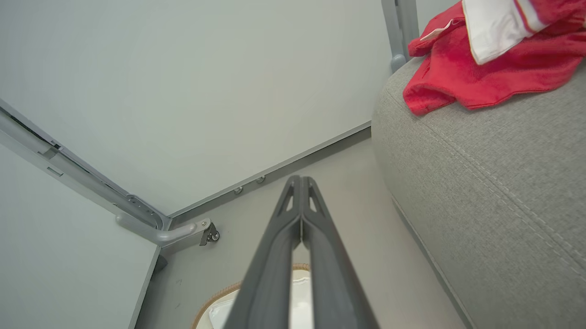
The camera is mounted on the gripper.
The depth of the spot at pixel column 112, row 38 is 19.2 inches.
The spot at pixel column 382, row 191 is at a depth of 23.8 inches.
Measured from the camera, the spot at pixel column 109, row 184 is 28.8 inches away.
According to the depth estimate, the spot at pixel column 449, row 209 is 8.8 inches from the camera.
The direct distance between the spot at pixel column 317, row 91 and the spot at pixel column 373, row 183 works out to 12.0 inches.
